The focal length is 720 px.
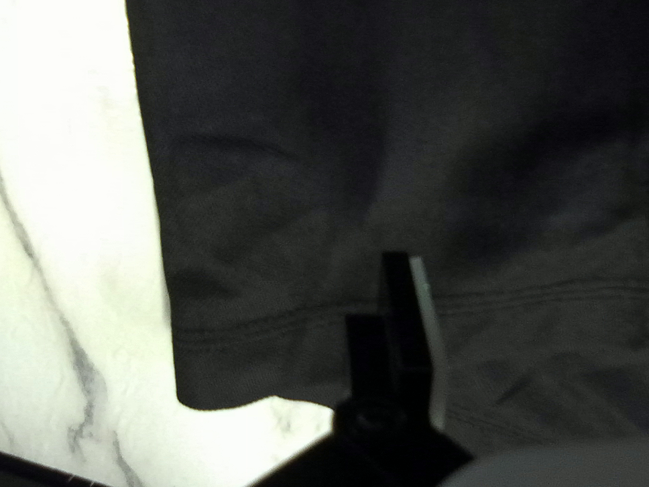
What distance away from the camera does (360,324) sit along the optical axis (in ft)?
0.452

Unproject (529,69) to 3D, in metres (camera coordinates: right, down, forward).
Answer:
(0.039, -0.033, 0.142)

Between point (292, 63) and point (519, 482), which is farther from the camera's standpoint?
point (292, 63)

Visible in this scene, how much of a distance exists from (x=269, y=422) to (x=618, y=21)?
156 mm

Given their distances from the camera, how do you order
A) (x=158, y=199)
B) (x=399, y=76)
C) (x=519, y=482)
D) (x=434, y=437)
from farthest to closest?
(x=158, y=199) → (x=399, y=76) → (x=434, y=437) → (x=519, y=482)

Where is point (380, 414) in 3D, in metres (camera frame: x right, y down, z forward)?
(0.008, 0.025, 0.107)

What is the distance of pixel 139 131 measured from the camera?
0.169m

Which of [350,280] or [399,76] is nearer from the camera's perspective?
[399,76]

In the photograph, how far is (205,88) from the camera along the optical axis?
154mm

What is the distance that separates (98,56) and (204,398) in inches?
4.21

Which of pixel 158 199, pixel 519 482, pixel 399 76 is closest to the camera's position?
pixel 519 482

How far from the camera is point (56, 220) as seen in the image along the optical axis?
0.192 m

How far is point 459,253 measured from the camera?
170 millimetres

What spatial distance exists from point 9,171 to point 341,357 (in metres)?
0.098

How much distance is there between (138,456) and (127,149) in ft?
0.437

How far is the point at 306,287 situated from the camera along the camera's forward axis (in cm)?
18.6

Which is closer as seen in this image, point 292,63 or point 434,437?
point 434,437

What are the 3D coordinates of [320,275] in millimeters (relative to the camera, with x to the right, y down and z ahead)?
(-1, 8, 183)

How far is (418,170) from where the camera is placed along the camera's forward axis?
15.9cm

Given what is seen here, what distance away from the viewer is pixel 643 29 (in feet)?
0.439

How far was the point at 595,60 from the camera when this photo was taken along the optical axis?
0.456 ft

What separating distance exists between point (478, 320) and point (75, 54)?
110 mm

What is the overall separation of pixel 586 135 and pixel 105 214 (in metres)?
0.116
